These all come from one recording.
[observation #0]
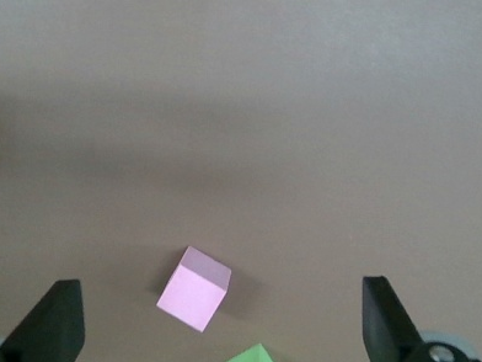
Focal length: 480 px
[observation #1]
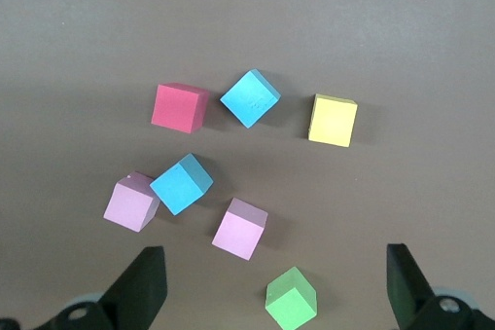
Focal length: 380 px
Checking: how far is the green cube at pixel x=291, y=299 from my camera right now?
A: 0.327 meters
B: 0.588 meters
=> B
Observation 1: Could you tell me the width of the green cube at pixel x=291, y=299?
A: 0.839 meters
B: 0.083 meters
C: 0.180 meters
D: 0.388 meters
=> B
